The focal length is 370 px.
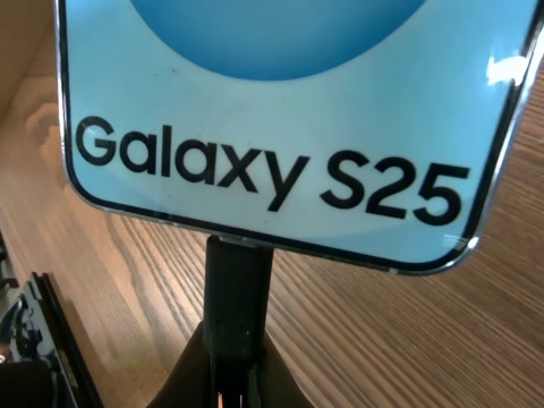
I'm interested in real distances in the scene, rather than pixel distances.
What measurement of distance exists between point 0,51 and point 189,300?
23.63 inches

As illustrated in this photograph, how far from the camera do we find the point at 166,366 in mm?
293

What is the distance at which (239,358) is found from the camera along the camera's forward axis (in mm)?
76

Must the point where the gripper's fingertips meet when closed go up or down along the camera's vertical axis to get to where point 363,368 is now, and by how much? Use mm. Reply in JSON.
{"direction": "down", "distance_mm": 60}

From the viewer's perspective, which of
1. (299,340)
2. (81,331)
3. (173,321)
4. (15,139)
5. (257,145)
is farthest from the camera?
(15,139)

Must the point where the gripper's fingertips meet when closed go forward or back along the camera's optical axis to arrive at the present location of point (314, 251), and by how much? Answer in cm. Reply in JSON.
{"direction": "back", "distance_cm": 3.5}

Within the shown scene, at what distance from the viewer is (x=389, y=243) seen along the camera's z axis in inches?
2.21

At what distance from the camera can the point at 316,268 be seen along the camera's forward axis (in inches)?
9.69

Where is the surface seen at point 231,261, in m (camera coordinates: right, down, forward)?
(-0.008, 0.011, 0.072)

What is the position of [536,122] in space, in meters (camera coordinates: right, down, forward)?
(0.135, -0.042, 0.204)

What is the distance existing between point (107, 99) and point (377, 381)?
21.0 cm

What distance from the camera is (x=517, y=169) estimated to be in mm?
203

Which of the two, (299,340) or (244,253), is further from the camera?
(299,340)

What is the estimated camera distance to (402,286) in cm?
21.7

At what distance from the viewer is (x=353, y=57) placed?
51 mm

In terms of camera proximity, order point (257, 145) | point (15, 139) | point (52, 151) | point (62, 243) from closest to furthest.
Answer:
point (257, 145)
point (62, 243)
point (52, 151)
point (15, 139)

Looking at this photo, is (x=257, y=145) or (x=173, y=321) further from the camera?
(x=173, y=321)

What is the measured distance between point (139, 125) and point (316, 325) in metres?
0.205

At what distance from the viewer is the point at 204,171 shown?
0.060m

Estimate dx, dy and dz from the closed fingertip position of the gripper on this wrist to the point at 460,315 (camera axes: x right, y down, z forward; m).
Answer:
(0.107, 0.023, 0.105)

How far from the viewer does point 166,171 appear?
61mm

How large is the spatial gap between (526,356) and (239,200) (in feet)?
0.617

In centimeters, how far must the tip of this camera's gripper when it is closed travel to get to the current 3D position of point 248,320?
2.4

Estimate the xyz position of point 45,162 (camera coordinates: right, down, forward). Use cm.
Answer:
(-32.5, -6.0, 49.5)

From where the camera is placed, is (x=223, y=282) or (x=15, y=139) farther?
(x=15, y=139)

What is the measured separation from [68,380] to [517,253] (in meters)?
0.358

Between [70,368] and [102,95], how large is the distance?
359 mm
